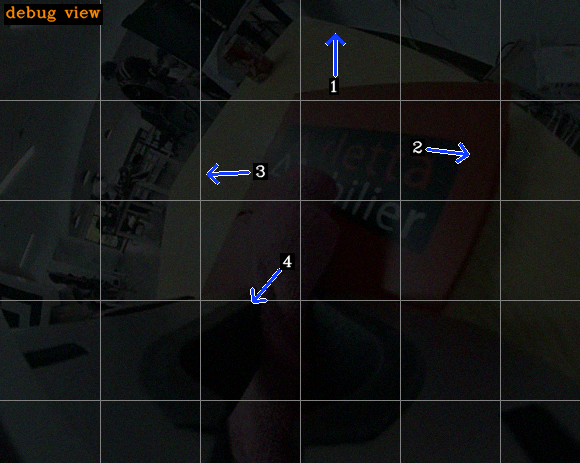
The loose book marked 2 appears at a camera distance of 2.7 inches.
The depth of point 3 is 15.1 inches.
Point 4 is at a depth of 3.0 inches.
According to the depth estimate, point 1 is 7.9 inches from the camera.
